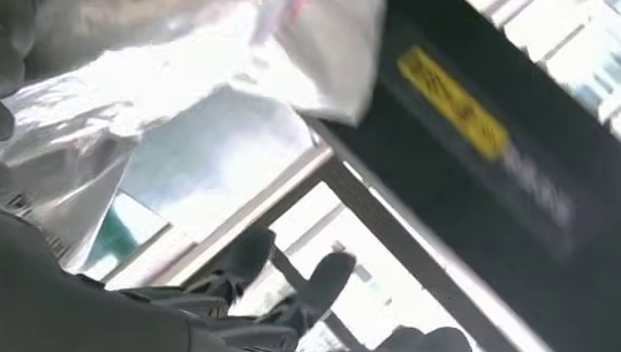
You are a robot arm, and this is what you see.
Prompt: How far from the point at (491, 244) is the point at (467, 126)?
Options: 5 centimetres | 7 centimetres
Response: 7 centimetres

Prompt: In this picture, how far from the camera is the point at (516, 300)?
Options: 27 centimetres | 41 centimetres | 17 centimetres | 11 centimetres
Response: 27 centimetres

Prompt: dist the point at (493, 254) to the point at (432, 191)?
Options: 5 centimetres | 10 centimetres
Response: 5 centimetres

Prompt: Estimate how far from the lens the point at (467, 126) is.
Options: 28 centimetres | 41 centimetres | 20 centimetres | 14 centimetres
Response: 28 centimetres

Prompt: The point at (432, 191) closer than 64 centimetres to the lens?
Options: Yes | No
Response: Yes

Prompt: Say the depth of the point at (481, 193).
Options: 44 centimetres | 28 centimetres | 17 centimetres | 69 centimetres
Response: 28 centimetres

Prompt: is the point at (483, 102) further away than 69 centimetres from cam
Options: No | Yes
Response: No

